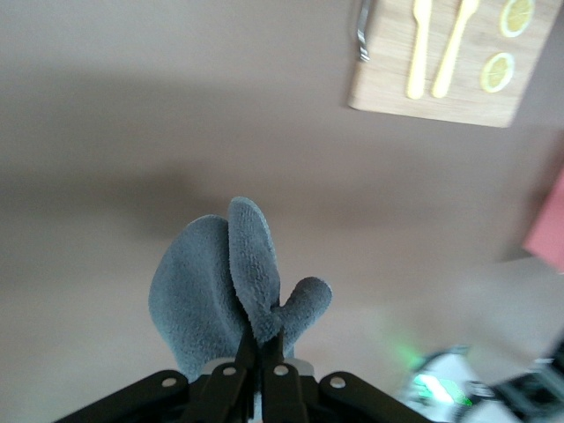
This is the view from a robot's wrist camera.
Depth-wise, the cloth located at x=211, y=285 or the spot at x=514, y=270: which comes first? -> The cloth located at x=211, y=285.
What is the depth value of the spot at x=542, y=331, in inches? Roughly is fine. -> 46 inches.
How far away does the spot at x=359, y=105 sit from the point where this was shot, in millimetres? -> 473 millimetres.
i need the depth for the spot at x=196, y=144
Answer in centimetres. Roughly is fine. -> 43 centimetres.
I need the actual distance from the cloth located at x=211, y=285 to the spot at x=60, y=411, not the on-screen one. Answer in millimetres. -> 572 millimetres.
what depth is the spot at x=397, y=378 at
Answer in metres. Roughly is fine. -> 0.91 metres.
